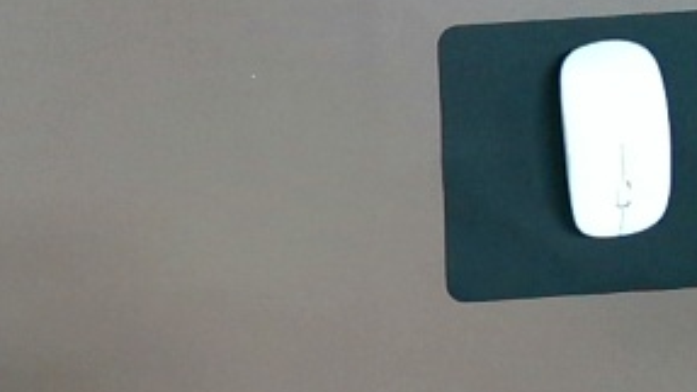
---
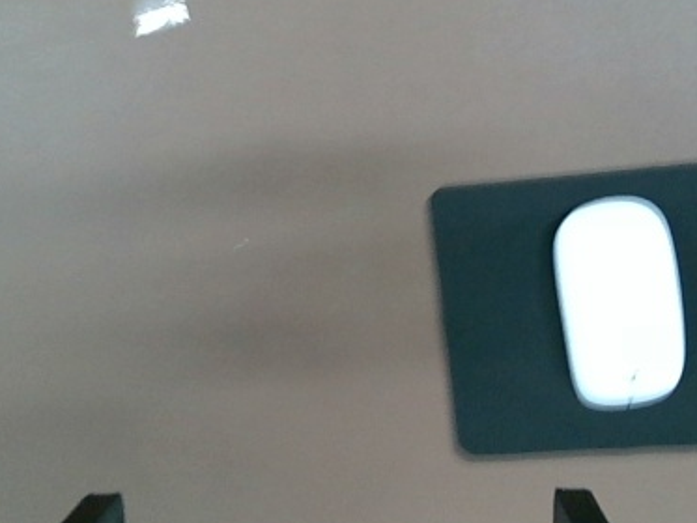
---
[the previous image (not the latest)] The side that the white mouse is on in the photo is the right.
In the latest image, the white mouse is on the right.
